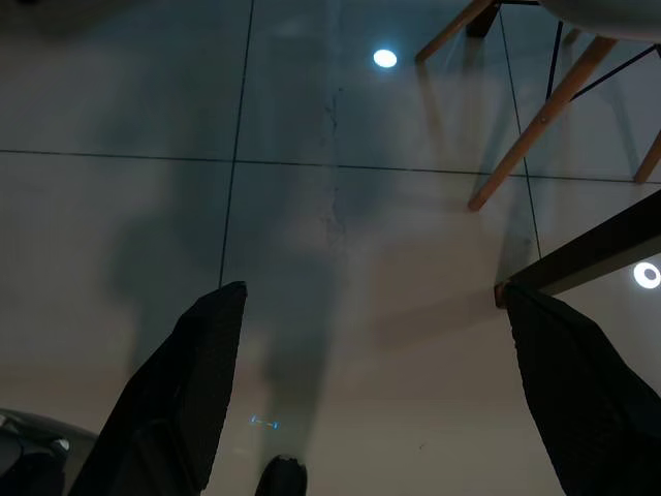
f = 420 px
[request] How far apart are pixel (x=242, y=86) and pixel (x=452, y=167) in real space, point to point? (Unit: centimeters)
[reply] 46.5 centimetres
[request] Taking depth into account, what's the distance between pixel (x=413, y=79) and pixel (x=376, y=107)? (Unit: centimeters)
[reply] 11.3 centimetres
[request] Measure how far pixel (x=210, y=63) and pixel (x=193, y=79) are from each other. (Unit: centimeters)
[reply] 5.1 centimetres
